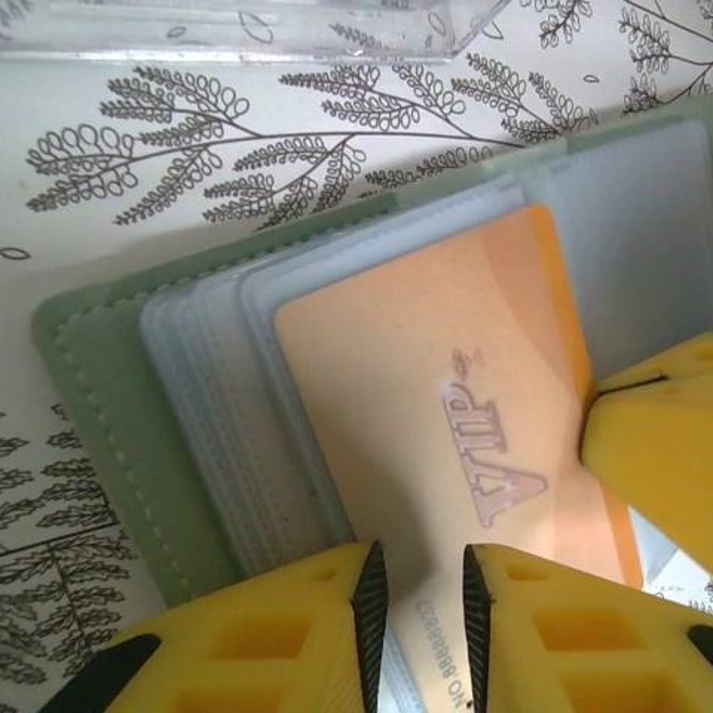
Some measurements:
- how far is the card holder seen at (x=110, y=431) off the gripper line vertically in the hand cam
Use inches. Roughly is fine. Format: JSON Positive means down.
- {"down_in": -1}
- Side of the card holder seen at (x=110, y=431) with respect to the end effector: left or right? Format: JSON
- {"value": "left"}
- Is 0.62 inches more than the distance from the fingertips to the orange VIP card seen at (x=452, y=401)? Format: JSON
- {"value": false}
